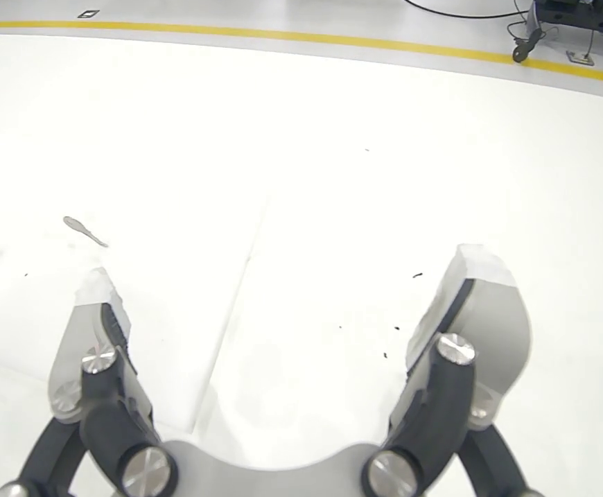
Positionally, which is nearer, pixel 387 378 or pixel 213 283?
pixel 387 378

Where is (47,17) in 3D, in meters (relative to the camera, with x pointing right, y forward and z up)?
(-1.956, 2.219, 1.817)

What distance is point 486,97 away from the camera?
14.51 inches

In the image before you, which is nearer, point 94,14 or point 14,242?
point 14,242

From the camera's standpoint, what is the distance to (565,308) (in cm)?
24.7

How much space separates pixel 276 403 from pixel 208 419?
0.144 ft

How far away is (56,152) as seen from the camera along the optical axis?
315 millimetres

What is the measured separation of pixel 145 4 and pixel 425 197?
114.38 inches

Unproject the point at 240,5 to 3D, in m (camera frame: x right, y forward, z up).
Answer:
(-0.398, 2.147, 1.641)

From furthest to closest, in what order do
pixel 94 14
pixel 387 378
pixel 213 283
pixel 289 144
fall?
pixel 94 14 > pixel 289 144 > pixel 213 283 > pixel 387 378

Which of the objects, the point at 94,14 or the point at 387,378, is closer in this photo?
the point at 387,378

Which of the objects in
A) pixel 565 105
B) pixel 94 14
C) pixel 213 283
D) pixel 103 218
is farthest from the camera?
pixel 94 14

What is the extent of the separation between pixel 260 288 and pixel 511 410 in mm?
175

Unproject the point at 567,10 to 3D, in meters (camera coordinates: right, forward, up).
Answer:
(1.289, 1.627, 1.145)

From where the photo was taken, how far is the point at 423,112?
35.3cm

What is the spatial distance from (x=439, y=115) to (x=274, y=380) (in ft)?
0.996

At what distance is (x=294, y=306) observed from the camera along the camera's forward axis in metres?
0.238

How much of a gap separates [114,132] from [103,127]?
0.062 ft

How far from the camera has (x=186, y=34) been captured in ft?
6.385

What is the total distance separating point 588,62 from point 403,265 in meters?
2.186

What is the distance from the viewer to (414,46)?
1784mm

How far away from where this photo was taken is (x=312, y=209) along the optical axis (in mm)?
283

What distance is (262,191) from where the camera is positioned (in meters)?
0.291
